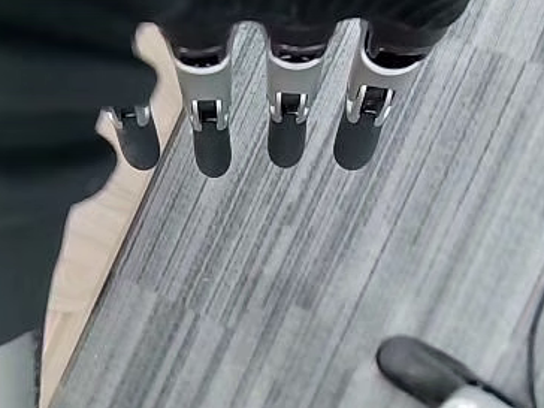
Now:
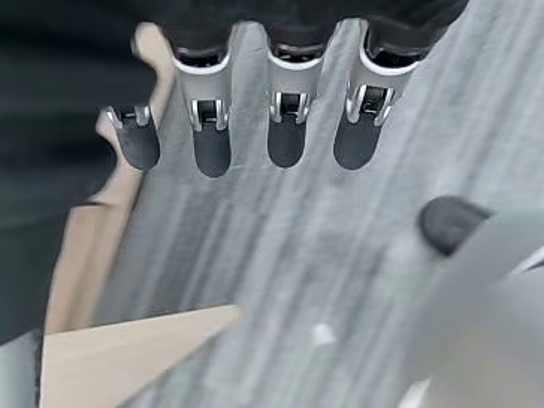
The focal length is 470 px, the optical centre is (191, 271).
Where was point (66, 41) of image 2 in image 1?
on the gripper
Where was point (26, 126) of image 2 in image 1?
on the gripper
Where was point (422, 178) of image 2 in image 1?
[384, 309]
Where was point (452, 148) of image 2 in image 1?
[412, 283]
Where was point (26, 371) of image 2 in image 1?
on the gripper
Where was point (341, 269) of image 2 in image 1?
[307, 390]
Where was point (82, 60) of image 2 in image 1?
on the gripper
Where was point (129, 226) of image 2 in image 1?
[92, 326]
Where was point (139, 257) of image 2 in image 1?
[100, 360]
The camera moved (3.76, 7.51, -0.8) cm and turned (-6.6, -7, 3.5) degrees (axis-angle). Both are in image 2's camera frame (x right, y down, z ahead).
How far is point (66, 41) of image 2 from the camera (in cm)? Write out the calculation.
Match in image 1: it moves with the camera, so can't triangulate
Estimated depth: about 5.2 cm
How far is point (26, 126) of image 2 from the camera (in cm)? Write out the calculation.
Match in image 1: it moves with the camera, so can't triangulate
Estimated depth: about 5.3 cm
